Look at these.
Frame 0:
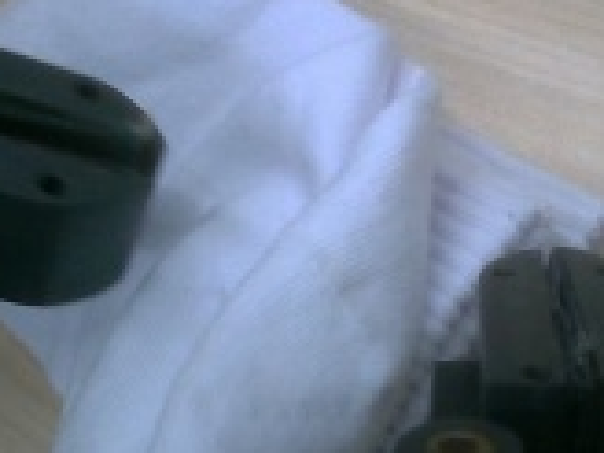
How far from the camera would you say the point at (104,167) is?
10 centimeters
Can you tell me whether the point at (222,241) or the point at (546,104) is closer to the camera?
the point at (222,241)
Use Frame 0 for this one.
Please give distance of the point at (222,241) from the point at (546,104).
6 centimeters
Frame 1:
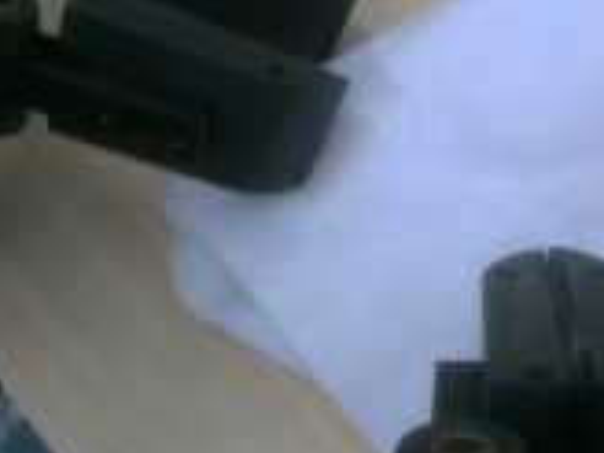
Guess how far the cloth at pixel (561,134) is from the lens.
11 centimeters
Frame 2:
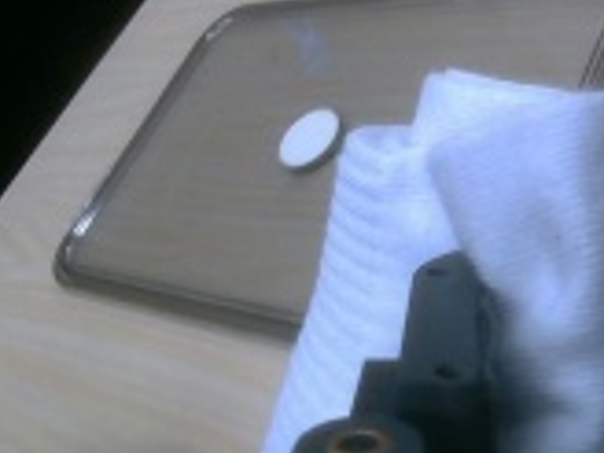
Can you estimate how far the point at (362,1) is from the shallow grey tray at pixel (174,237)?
16 centimeters
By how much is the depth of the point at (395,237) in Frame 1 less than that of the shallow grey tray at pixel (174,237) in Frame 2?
30 centimeters
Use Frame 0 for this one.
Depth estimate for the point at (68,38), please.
16 centimeters
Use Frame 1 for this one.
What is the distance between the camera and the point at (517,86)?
12 centimeters
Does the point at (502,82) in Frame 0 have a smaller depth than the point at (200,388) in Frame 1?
yes
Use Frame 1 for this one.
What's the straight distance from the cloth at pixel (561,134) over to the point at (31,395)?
14 centimeters
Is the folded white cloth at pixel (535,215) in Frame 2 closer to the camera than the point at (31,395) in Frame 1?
yes
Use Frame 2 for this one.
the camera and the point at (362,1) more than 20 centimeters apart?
yes
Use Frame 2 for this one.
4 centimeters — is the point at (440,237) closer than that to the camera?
no
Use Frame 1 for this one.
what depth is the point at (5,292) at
21 centimeters
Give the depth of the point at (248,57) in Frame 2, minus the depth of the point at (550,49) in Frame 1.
37 centimeters
